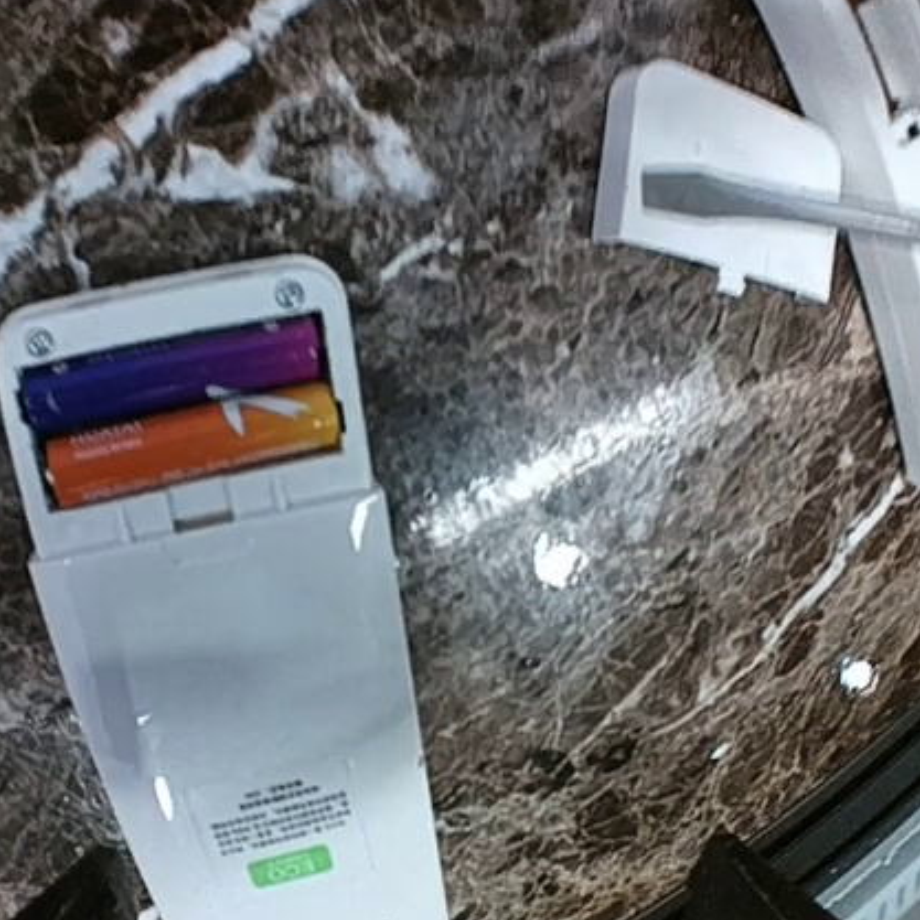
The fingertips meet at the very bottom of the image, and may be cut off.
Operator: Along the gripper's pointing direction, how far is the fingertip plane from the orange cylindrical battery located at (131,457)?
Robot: 32 millimetres.
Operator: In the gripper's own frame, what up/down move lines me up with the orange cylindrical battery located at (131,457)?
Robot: 49 millimetres up.
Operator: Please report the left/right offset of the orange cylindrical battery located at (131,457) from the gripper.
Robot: 40 millimetres to the left.
